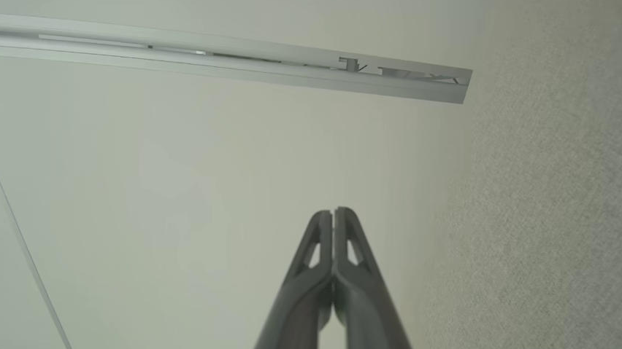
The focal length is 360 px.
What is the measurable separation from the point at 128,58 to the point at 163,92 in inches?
3.57

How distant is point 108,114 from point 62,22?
0.632 ft

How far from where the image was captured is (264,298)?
101.9cm

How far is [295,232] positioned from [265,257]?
119 mm

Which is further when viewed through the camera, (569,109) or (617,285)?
(569,109)

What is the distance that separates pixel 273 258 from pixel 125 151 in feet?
1.44

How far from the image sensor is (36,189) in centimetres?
90.6

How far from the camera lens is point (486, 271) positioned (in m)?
0.29

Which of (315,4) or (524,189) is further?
(315,4)

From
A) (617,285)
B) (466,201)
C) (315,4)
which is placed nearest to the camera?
(617,285)

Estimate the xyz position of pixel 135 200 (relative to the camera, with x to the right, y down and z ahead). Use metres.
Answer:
(-0.430, 0.062, 0.901)

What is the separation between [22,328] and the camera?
3.617 feet

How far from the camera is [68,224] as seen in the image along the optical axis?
0.95 meters

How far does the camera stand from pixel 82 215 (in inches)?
36.62

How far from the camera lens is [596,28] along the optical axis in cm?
19.2

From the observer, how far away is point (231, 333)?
3.588 feet

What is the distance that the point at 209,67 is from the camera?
750 millimetres

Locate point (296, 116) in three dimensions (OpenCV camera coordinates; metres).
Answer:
(-0.031, -0.127, 0.784)

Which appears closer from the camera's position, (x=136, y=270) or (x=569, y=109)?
(x=569, y=109)

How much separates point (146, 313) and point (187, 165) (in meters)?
0.53

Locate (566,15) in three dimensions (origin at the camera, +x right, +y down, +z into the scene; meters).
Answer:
(0.163, -0.102, 0.220)

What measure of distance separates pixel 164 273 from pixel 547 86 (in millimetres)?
1004

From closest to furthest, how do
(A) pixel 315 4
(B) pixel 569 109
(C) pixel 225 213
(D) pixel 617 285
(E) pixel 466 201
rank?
(D) pixel 617 285, (B) pixel 569 109, (E) pixel 466 201, (A) pixel 315 4, (C) pixel 225 213
